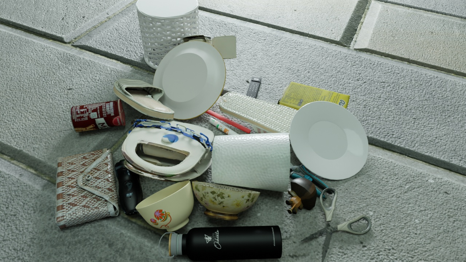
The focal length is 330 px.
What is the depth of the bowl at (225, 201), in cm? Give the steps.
Opposite edges: (191, 184), (258, 195)
True size ≈ 14.0 cm
Size in pixels = √((258 - 191)² + (195 - 184)²) = 68 px
Depth = focal length × true size / size in pixels = 330 × 14.0 / 68 = 67.9 cm
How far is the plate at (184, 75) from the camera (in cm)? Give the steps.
Opposite edges: (188, 41), (188, 119)
True size ≈ 21.5 cm
Size in pixels = 119 - 41 = 78 px
Depth = focal length × true size / size in pixels = 330 × 21.5 / 78 = 91.0 cm
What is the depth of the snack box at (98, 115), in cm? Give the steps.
Opposite edges: (71, 119), (124, 111)
True size ≈ 14.0 cm
Size in pixels = √((124 - 71)² + (119 - 111)²) = 54 px
Depth = focal length × true size / size in pixels = 330 × 14.0 / 54 = 85.6 cm
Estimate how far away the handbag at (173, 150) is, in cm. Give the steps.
Opposite edges: (121, 146), (211, 157)
True size ≈ 20.1 cm
Size in pixels = √((211 - 121)² + (157 - 146)²) = 91 px
Depth = focal length × true size / size in pixels = 330 × 20.1 / 91 = 72.9 cm
